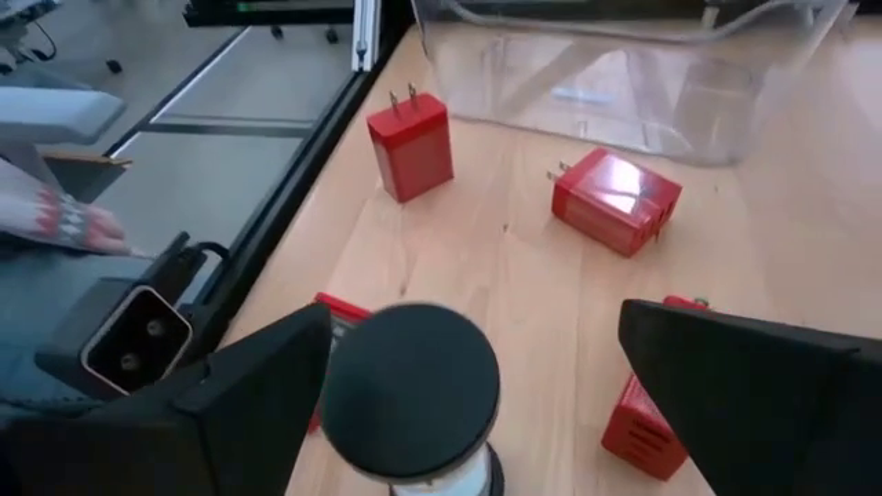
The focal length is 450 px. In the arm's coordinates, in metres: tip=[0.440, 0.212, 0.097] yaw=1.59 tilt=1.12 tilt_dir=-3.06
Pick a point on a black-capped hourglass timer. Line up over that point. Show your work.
Black-capped hourglass timer: at (411, 379)
Going straight down, the gripper lands at: (485, 348)
Error right in the picture ≈ -0.020 m
Error up in the picture ≈ -0.008 m
Picture right, in the arm's axes = (cos(yaw), sin(yaw)) = (cos(1.59), sin(1.59)) = (-0.019, 1.000)
Picture up, in the arm's axes = (-sin(yaw), cos(yaw)) = (-1.000, -0.019)
Move = error right × picture right + error up × picture up = -0.020 × (-0.019, 1.000) + (-0.008) × (-1.000, -0.019) = (0.008, -0.020) m
Goal = tip + move = (0.440, 0.212) + (0.008, -0.020) = (0.448, 0.192) m
Length of the move = √(0.008² + (-0.020)²) = 0.022 m
Lined up before moving (within 0.02 m)? 0.022 ≥ 0.02, so no
